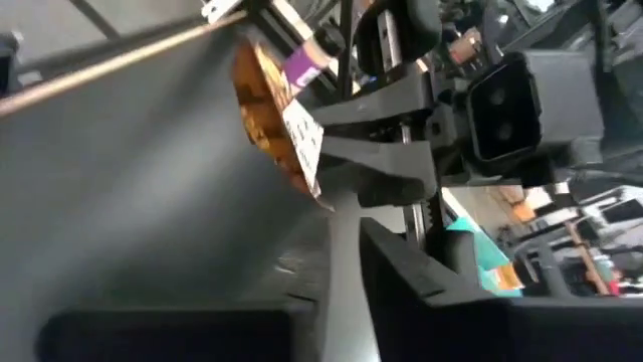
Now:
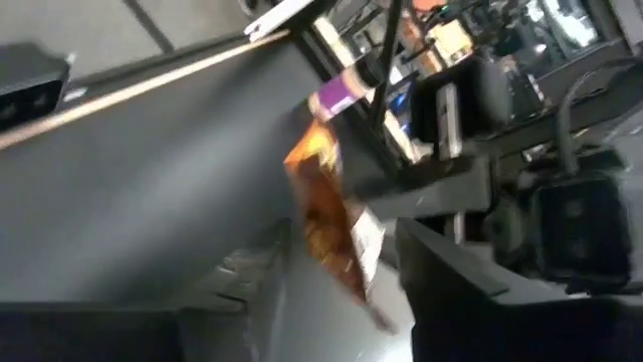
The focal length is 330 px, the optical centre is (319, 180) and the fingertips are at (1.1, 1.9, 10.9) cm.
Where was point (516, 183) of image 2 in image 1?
[452, 90]
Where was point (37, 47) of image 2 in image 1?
out of view
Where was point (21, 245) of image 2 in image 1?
out of view
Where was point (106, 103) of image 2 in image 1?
[62, 86]
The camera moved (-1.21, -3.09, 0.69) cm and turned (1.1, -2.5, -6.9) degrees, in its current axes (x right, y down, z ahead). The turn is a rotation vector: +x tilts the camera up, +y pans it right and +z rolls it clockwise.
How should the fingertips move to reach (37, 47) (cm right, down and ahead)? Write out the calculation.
Same point in image 1: out of view, so can't triangulate
Estimated depth: about 18.6 cm
Right of the camera: about -16.2 cm
Down from the camera: about -7.6 cm
Offset = (right, down, depth) - fingertips = (-16.2, -7.6, 18.6) - (1.1, 1.9, 10.9) = (-17.3, -9.5, 7.7) cm
Would the fingertips close on that exact spot? no
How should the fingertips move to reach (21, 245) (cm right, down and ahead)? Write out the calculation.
Same point in image 1: out of view, so can't triangulate
Estimated depth: about 18.9 cm
Right of the camera: about -17.4 cm
Down from the camera: about 3.8 cm
Offset = (right, down, depth) - fingertips = (-17.4, 3.8, 18.9) - (1.1, 1.9, 10.9) = (-18.5, 1.9, 8.0) cm
Would the fingertips close on that exact spot? no
